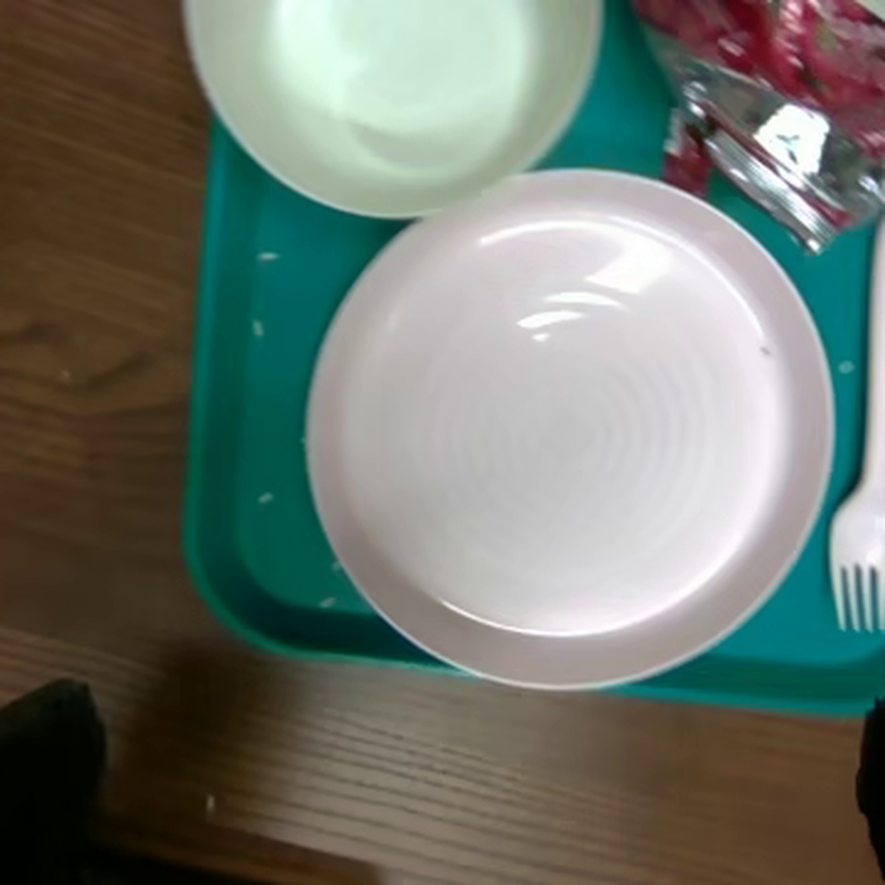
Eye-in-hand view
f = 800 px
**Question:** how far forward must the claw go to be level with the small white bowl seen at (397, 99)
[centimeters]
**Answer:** 22.9

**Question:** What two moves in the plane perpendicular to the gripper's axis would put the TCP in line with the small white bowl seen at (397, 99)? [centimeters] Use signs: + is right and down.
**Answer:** [-3.0, -5.8]

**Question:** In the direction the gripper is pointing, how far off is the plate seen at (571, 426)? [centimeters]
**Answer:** 20.2

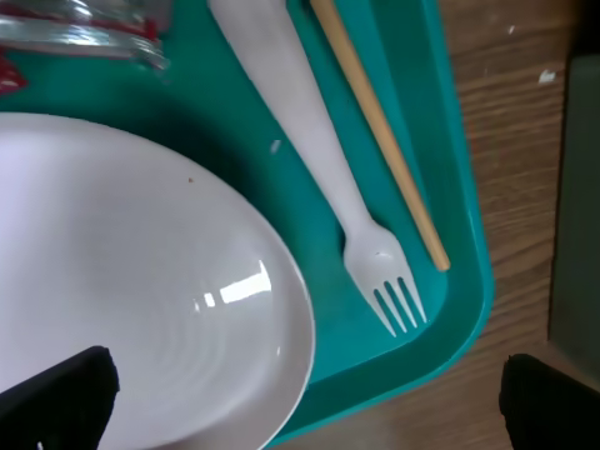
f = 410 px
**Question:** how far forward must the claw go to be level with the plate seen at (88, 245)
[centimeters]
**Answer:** 6.8

